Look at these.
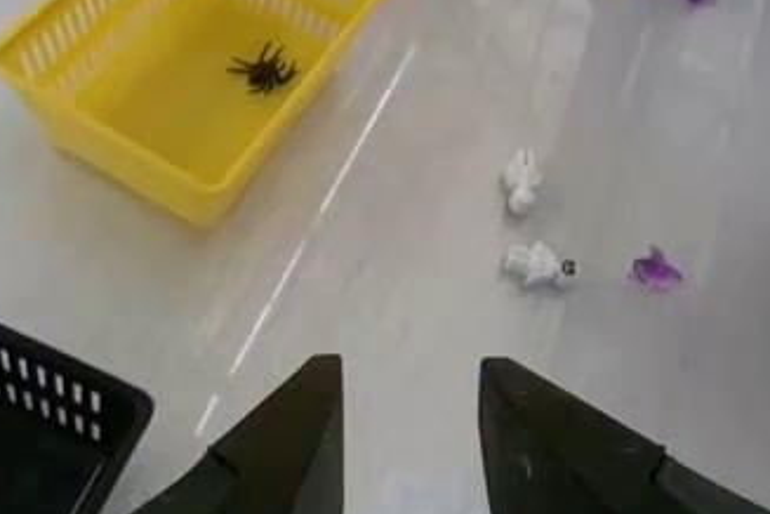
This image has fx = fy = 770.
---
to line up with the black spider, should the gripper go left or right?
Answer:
left
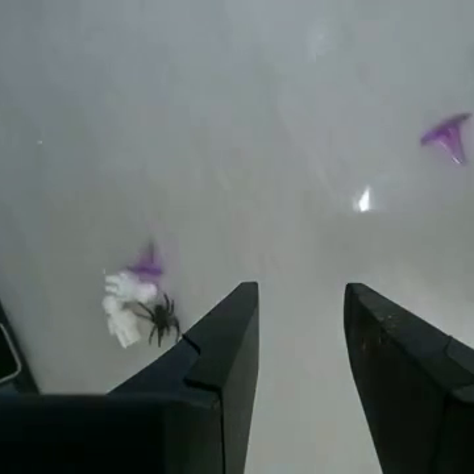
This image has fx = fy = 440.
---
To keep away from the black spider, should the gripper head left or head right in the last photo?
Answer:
right
